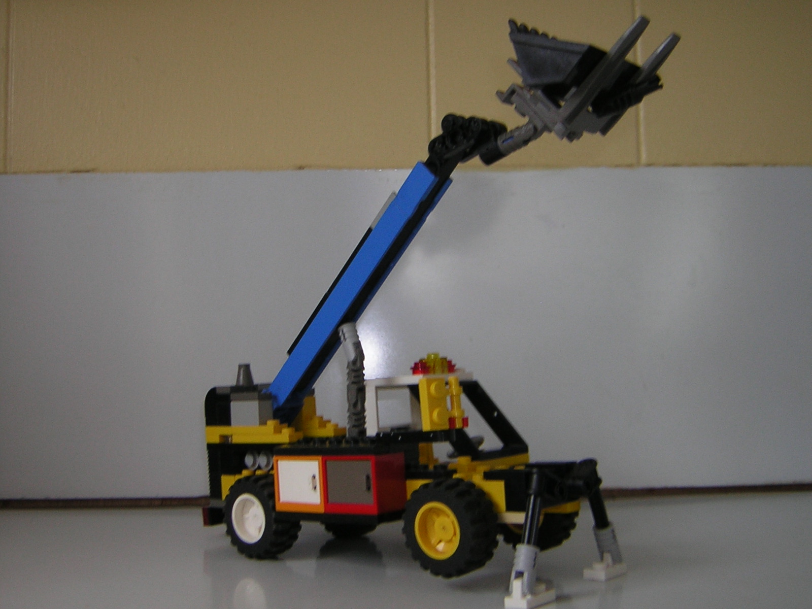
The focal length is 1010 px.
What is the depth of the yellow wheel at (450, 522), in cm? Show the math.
Edges: (449, 478), (449, 578)
Actual size ~ 3.2 cm
Size in the image = 578 - 478 = 100 px
Distance from the camera = focal length * actual size / size in the image = 1010 * 3.2 / 100 = 32.3 cm
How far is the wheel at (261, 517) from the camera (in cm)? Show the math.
Edges: (263, 474), (263, 558)
Actual size ~ 3.2 cm
Size in the image = 558 - 474 = 84 px
Distance from the camera = focal length * actual size / size in the image = 1010 * 3.2 / 84 = 38.5 cm
